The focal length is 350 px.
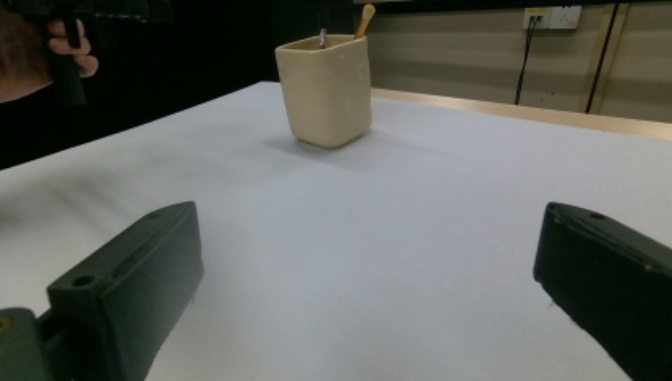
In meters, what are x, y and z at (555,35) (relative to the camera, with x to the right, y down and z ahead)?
(0.781, -0.549, 1.206)

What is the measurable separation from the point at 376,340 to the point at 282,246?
10.4 centimetres

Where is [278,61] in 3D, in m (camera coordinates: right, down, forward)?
(-0.062, -0.142, 0.376)

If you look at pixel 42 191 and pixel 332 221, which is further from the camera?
pixel 42 191

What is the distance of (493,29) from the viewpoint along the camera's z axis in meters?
1.302

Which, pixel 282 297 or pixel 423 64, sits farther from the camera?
pixel 423 64

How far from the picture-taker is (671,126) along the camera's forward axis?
386 mm

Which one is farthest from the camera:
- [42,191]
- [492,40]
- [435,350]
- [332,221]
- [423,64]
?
[423,64]

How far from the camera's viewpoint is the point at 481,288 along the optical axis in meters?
0.207

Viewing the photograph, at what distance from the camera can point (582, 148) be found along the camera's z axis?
0.330 metres

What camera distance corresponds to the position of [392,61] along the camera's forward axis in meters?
1.624

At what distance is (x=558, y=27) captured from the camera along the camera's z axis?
117.8 cm

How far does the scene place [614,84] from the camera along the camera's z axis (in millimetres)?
1183

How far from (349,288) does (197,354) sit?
9.6 cm

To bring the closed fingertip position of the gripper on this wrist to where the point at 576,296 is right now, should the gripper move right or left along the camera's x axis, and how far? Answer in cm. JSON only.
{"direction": "right", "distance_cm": 4.3}

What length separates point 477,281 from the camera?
21.1 cm

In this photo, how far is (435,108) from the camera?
46.3 centimetres

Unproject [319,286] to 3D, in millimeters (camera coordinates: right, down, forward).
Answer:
(-10, 62, 224)

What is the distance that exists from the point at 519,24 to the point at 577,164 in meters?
1.196

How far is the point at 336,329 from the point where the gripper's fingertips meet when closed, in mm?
109

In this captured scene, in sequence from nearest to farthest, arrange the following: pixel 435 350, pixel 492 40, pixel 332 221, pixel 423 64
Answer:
pixel 435 350
pixel 332 221
pixel 492 40
pixel 423 64

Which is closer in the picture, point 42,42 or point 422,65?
point 42,42

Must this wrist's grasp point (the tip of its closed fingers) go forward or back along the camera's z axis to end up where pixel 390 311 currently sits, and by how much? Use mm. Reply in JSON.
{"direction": "forward", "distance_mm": 88}

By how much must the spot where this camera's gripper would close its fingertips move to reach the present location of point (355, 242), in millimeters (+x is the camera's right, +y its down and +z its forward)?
(7, 30, 143)

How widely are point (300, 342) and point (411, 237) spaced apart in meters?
0.109

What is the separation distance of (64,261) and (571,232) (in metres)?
0.344

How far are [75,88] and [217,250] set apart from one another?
0.778 feet
